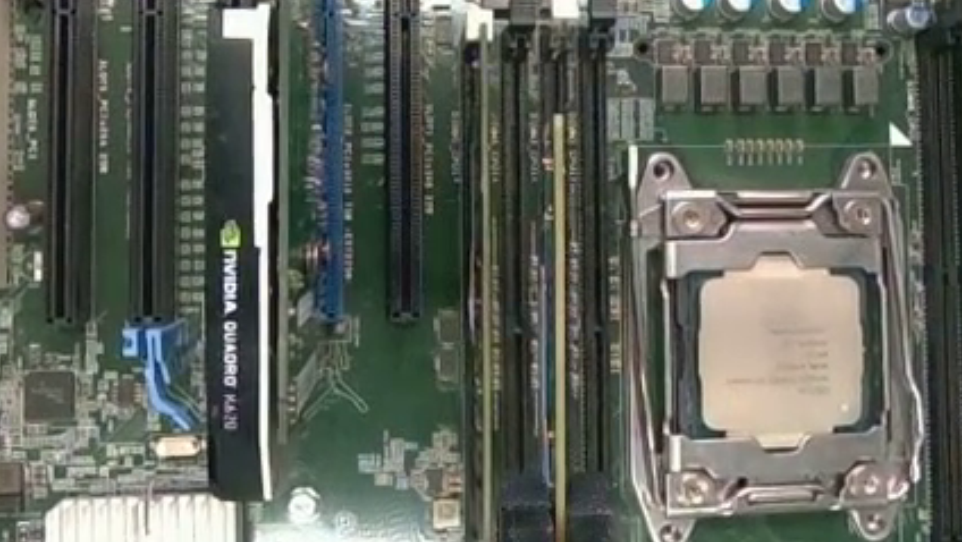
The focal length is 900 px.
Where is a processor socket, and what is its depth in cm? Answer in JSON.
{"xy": [765, 348], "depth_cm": 23.0}
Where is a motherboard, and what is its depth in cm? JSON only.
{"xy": [352, 178], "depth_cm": 22.9}
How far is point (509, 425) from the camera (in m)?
0.228
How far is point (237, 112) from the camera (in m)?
0.159
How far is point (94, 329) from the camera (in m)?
0.221
